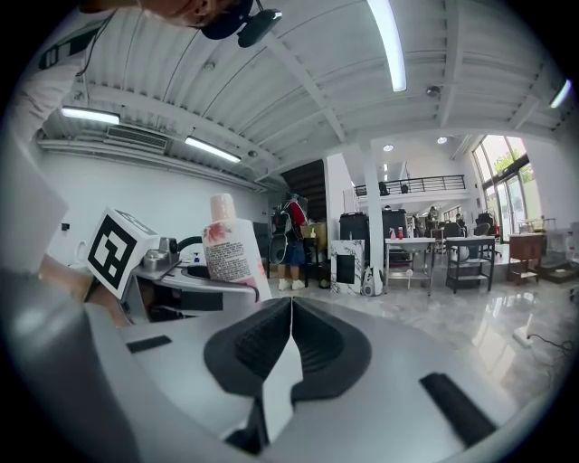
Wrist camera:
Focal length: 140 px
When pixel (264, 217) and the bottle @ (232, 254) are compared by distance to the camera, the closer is the bottle @ (232, 254).
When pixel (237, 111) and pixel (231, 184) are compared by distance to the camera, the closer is pixel (237, 111).
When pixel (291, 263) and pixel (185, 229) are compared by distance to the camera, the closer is pixel (291, 263).
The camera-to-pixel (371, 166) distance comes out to 2.12 m.
